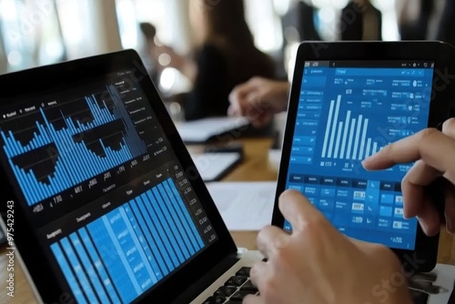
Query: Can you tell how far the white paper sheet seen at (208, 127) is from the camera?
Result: The distance from the camera to the white paper sheet seen at (208, 127) is 2.22 m.
